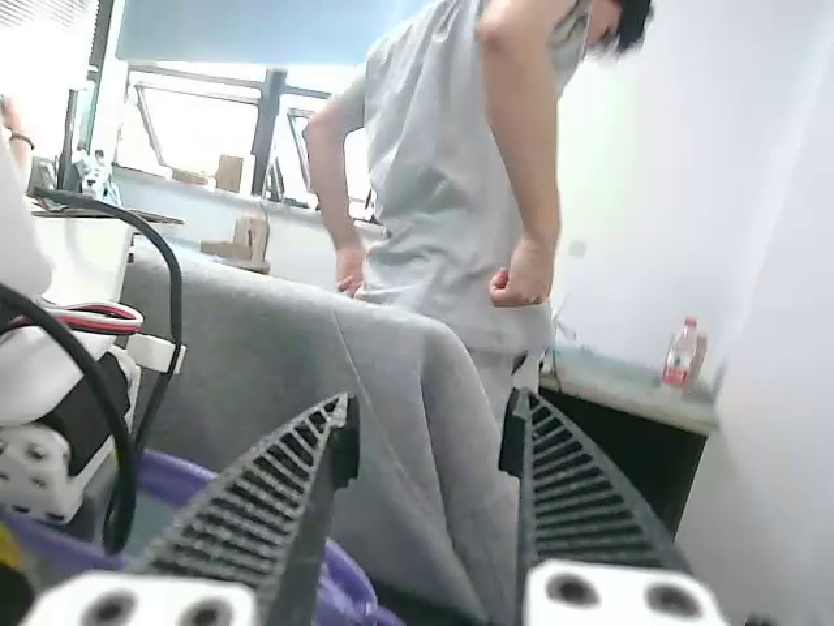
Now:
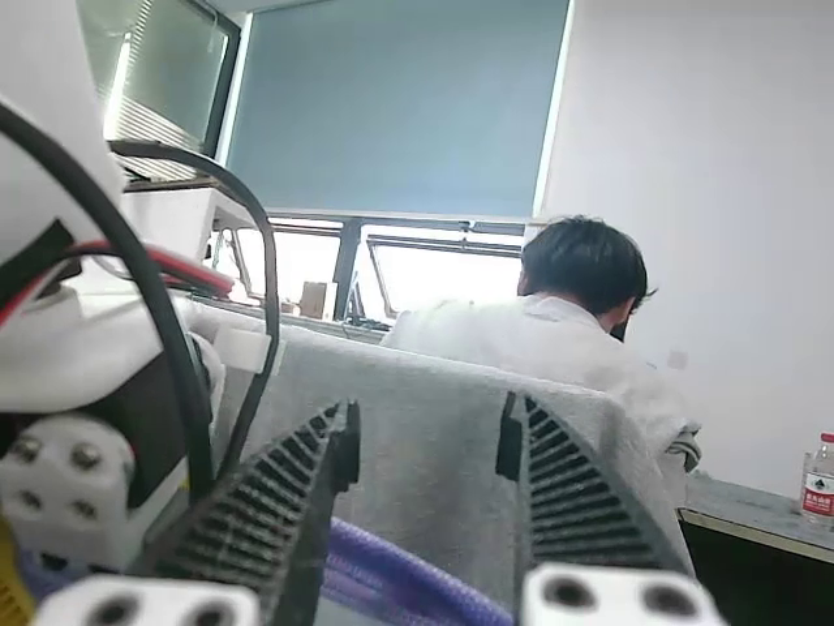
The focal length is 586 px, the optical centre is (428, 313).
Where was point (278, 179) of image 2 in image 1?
[187, 34]
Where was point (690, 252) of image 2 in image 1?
[601, 146]
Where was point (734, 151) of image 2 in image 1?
[653, 46]
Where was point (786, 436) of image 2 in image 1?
[663, 321]
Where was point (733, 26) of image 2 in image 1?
out of view
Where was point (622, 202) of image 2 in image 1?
hidden
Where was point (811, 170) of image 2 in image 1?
[720, 71]
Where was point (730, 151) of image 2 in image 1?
[650, 45]
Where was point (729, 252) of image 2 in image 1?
[636, 149]
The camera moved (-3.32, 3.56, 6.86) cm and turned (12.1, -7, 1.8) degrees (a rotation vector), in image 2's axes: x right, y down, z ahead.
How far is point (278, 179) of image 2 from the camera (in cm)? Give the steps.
Match in image 1: (187, 34)
Lens distortion: small
Corrected for the turn = (187, 34) rotated by (-12.1, 7, -1.8) degrees = (275, 187)
Parallax in y = 187 - 179 = 8 px, too small to triangulate
Depth ≈ 296.6 cm
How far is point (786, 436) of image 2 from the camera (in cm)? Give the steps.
Match in image 1: (663, 321)
Lens distortion: small
Corrected for the turn = (663, 321) rotated by (-12.1, 7, -1.8) degrees = (761, 442)
Parallax in x = 761 - 786 = -25 px
Pixels from centre = 761 - 428 = 333 px
Depth = (focal length · move right - pixels from centre · move ahead) / parallax = (586 · (-3.32) - 333 · 6.86) / (-25) = (-1945.52 - 2284.38) / (-25) = -4229.9 / (-25) = 169.2 cm
